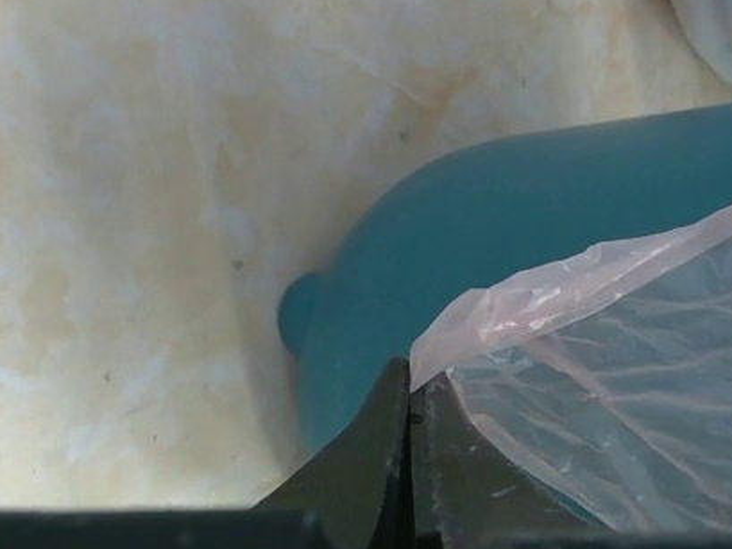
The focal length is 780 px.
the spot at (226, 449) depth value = 30.7 cm
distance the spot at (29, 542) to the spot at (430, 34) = 34.7 cm
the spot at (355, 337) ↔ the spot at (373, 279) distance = 2.1 cm
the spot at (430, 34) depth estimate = 35.6 cm
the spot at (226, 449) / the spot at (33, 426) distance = 7.4 cm
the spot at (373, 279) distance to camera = 27.4 cm
